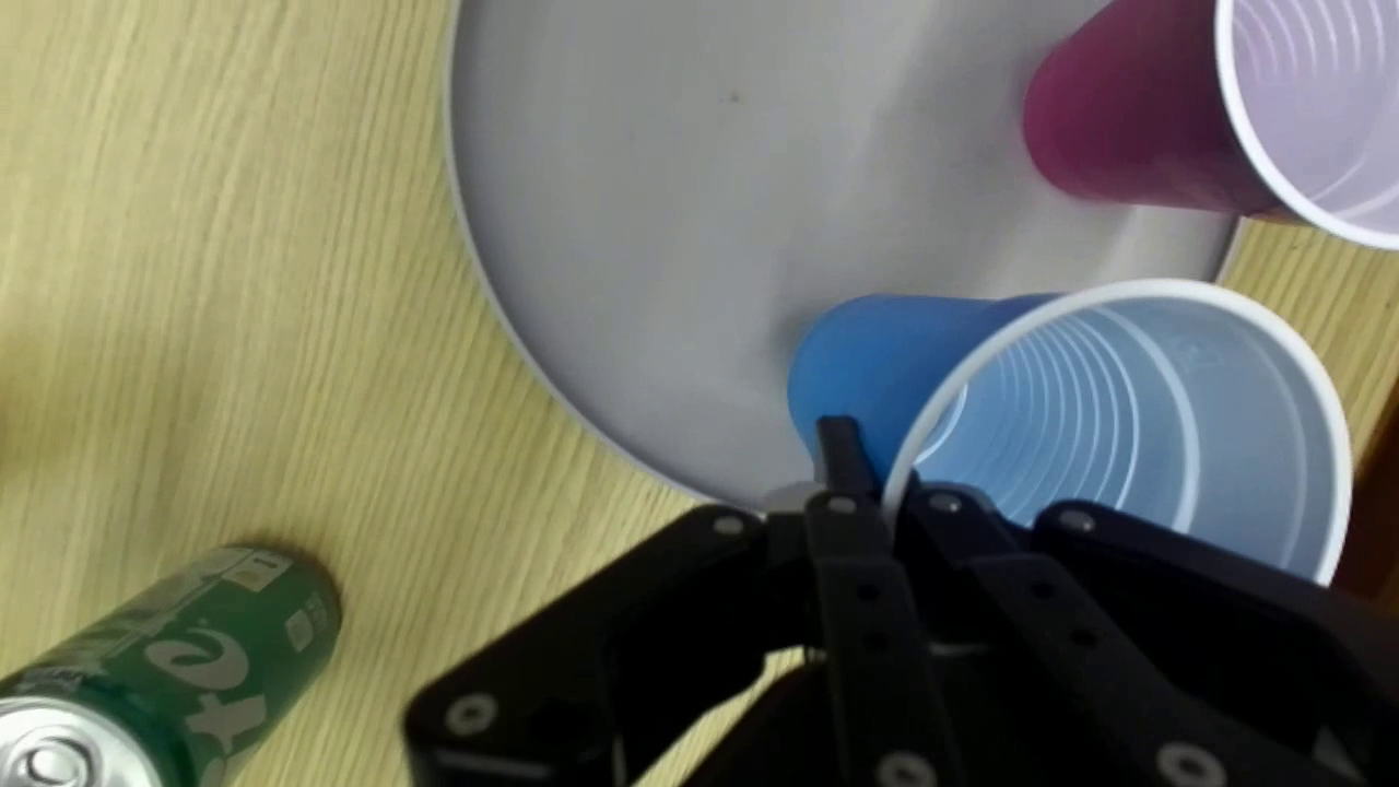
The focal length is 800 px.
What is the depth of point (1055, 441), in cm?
20.5
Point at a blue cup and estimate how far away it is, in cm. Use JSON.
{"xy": [1133, 395], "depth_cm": 18.0}
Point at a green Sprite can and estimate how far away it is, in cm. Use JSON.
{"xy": [143, 708], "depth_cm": 18.4}
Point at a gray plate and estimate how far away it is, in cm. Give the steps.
Position in the image: (740, 162)
Opposite edges: (475, 253), (1222, 253)
Size in pixels = 1222 − 475 = 747 px
Real size ≈ 26.2 cm
Distance from the camera = focal length × real size / size in pixels = 800 × 26.2 / 747 = 28.1 cm
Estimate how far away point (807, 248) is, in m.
0.28
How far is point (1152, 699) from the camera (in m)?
0.08
